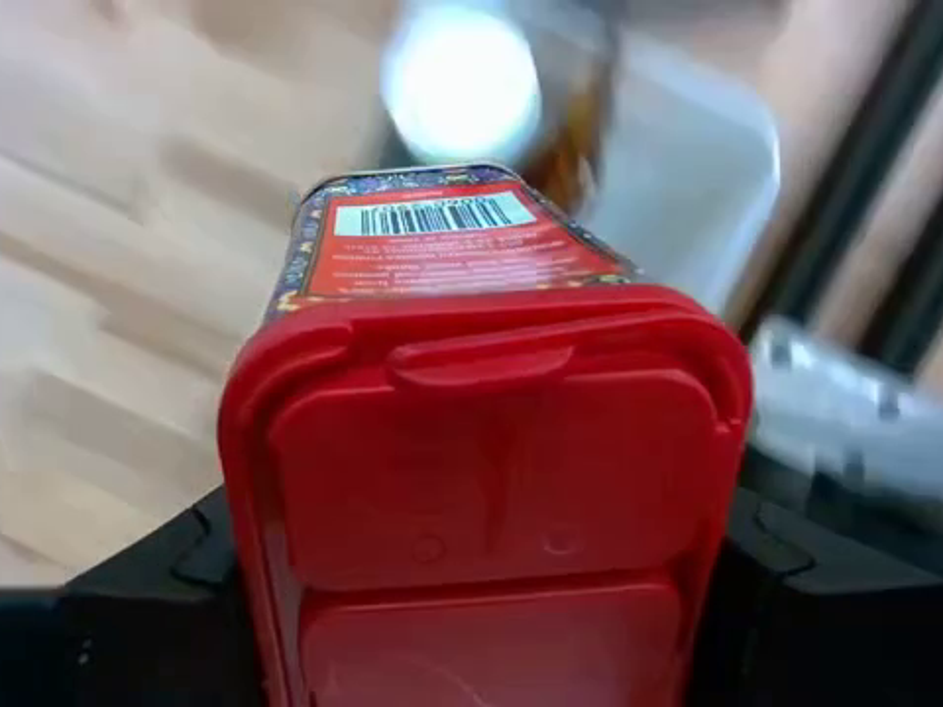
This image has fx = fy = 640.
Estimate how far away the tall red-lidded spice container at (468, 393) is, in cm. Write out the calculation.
True span ≈ 4.8 cm
Opposite edges: (219, 435), (743, 435)
Apparent span = 743 − 219 = 524 px
Distance = focal length × true span ÷ apparent span = 640 × 4.8 ÷ 524 = 5.9 cm
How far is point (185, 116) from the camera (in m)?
0.298
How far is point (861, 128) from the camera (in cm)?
28.2
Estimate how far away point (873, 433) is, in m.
0.285
